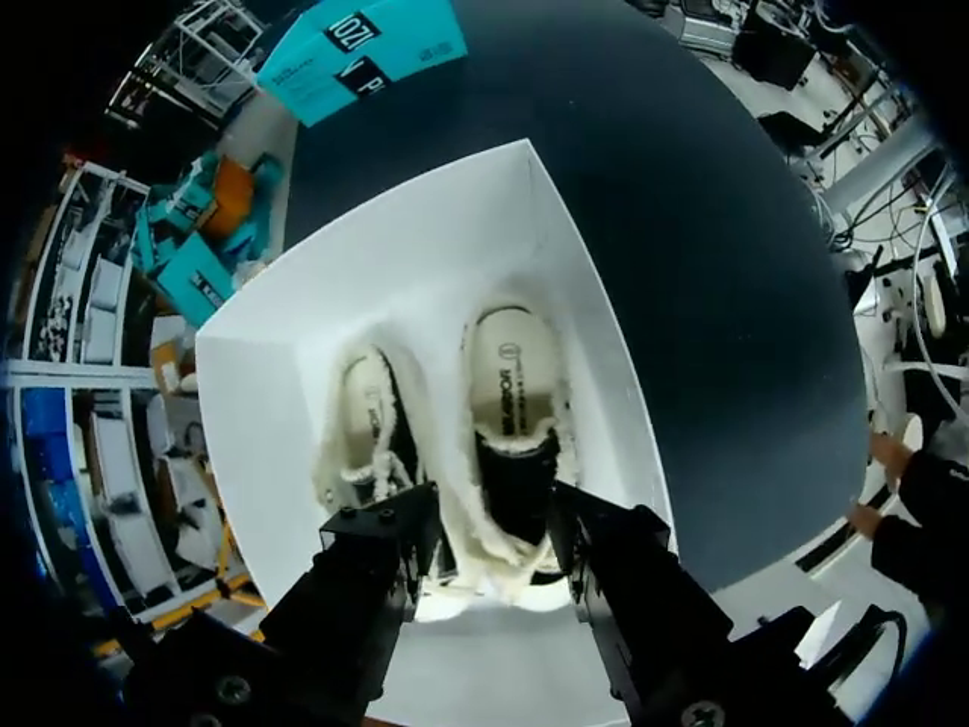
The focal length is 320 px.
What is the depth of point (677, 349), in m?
0.247
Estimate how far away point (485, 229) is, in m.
0.217
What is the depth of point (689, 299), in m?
0.246
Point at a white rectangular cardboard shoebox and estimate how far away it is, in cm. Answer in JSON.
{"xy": [479, 230], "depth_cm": 21.6}
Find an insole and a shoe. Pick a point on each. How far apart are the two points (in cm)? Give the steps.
Insole: at (512, 344), depth ~ 24.3 cm
Shoe: at (385, 455), depth ~ 19.4 cm
Difference across the image ~ 11.3 cm
Depth difference = 24.3 - 19.4 = 4.9 cm
Distance = sqrt(difference across the image**2 + depth difference**2) = sqrt(11.3**2 + 4.9**2) = 12.3 cm
